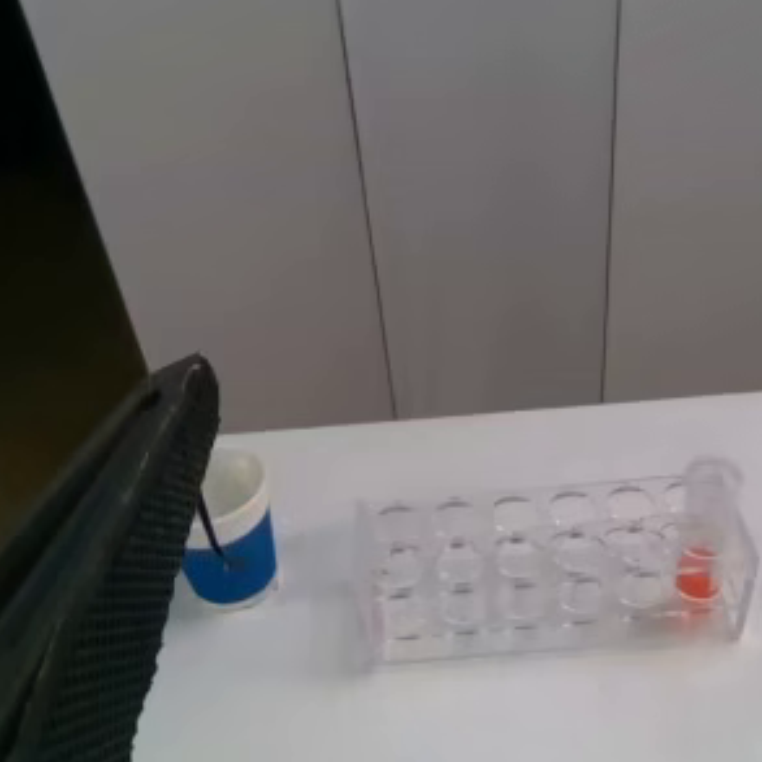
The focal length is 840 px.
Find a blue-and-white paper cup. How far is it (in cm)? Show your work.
Position in the image: (232, 578)
Endpoints: (228, 451), (228, 607)
Apparent span = 607 - 451 = 156 px
Physical span: about 10.4 cm
Depth = focal length * physical span / apparent span = 840 * 10.4 / 156 = 56.0 cm
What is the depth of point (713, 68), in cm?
113.3
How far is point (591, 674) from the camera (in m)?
0.509
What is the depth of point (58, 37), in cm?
104.3
